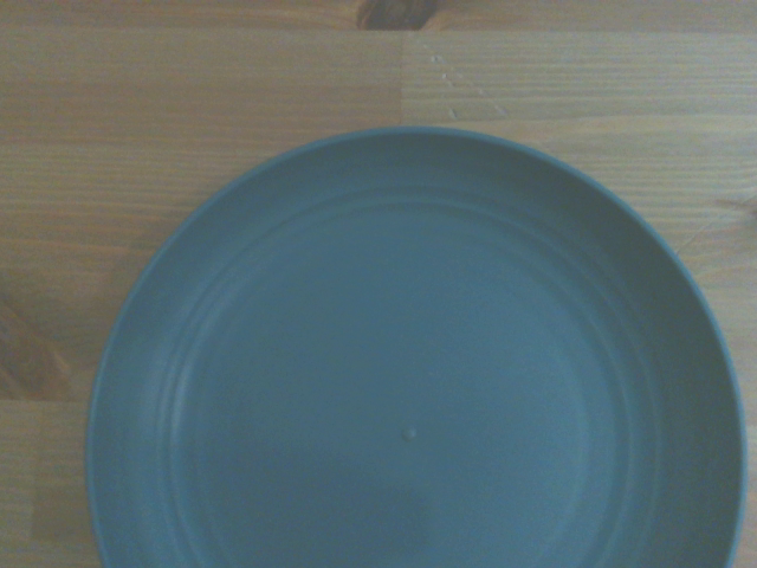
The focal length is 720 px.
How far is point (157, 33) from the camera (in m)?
0.275
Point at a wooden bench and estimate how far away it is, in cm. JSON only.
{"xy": [178, 105], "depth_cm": 27.1}
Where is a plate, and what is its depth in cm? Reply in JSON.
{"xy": [414, 366], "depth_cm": 24.7}
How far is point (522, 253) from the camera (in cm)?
25.0
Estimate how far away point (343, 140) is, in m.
0.234
